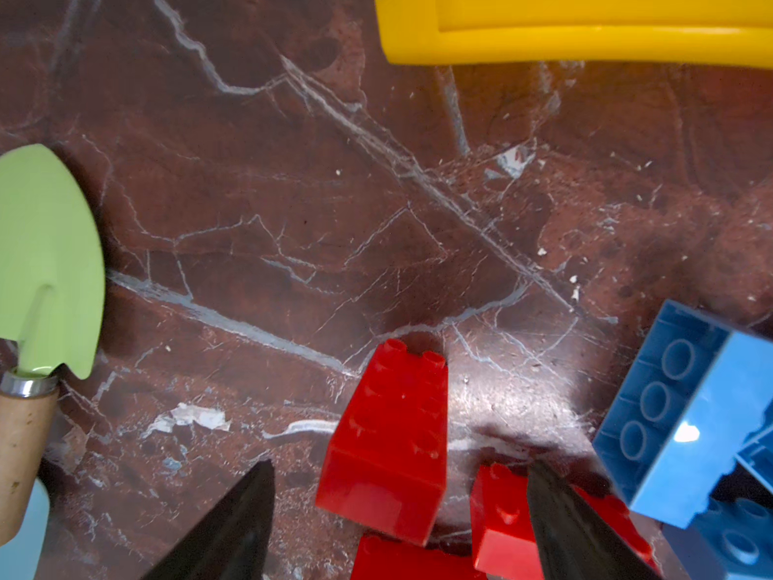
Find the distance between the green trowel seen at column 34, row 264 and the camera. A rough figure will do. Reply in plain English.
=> Somewhere near 16 centimetres.
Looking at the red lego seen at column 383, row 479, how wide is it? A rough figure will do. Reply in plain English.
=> About 3 centimetres.
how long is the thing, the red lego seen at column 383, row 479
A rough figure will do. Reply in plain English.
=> I'd guess 6 centimetres.
